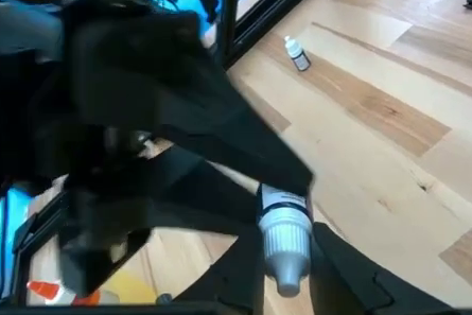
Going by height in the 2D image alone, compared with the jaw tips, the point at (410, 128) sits higher.
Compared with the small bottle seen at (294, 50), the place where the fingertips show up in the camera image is lower.
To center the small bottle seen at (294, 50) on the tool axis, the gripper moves 0.036 m right and 0.065 m up.
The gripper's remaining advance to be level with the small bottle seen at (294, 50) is 0.384 m.
